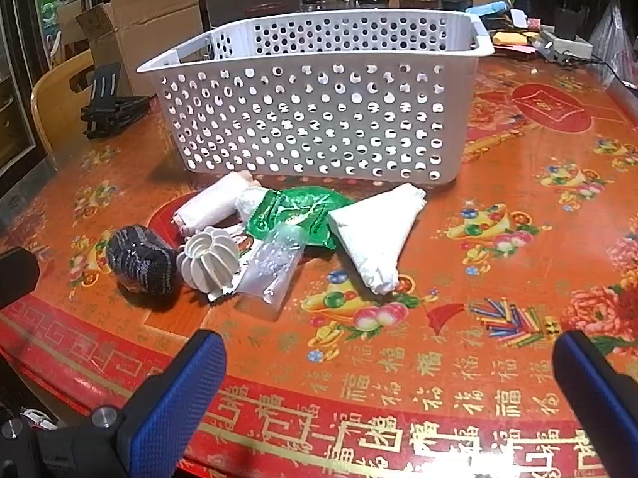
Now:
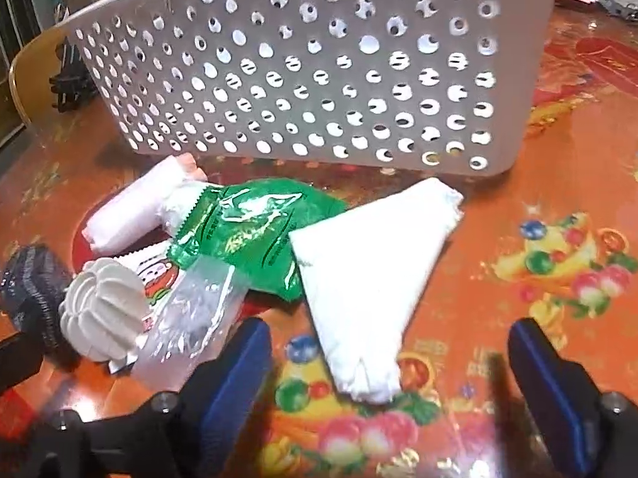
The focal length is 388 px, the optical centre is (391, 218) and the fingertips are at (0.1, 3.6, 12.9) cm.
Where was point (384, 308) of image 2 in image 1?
[385, 246]
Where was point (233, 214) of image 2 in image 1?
[288, 205]
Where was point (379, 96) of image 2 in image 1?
[376, 136]
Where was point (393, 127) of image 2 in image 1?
[383, 155]
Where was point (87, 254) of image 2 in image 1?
[178, 232]
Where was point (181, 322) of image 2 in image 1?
[273, 259]
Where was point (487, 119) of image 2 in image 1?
[439, 149]
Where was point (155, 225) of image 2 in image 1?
[229, 214]
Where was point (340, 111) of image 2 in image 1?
[350, 145]
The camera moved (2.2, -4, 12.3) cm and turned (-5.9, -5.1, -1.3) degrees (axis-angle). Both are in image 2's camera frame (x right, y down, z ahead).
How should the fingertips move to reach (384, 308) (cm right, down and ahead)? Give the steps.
In image 1: (385, 246)
Lens distortion: small
Without the rotation = (385, 246) rotated by (5.9, 5.1, 1.3) degrees = (419, 206)
Parallax in y = 206 - 308 = -102 px
Pixels from centre = 206 - 218 = -12 px
Depth = (focal length * move down - pixels from centre * move ahead) / parallax = (388 * (-4) - (-12) * 12.3) / (-102) = (-1552 - (-147.6)) / (-102) = -1404.4 / (-102) = 13.8 cm
Right of the camera = (x - centre x) * depth / focal length = (384 - 391) * 13.8 / 388 = -0.2 cm
Down from the camera = (y - centre y) * depth / focal length = (308 - 218) * 13.8 / 388 = 3.2 cm
Offset = (right, down, depth) - fingertips = (-0.2, 3.2, 13.8) - (0.1, 3.6, 12.9) = (-0.3, -0.4, 0.9) cm
If I closed now, would that point be between the fingertips? maybe
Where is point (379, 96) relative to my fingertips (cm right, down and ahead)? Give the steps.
In image 1: (376, 136)
Lens distortion: small
Without the rotation = (376, 136) rotated by (5.9, 5.1, 1.3) degrees = (413, 93)
Parallax in x = 413 - 379 = 34 px
Pixels from centre = 413 - 391 = 22 px
Depth = (focal length * move right - pixels from centre * move ahead) / parallax = (388 * 2.2 - 22 * 12.3) / 34 = (853.6 - 270.6) / 34 = 583 / 34 = 17.1 cm
Right of the camera ~ -0.6 cm
Down from the camera ~ -5.6 cm
Offset = (right, down, depth) - fingertips = (-0.6, -5.6, 17.1) - (0.1, 3.6, 12.9) = (-0.7, -9.2, 4.2) cm
If I closed now, would that point be between the fingertips? no
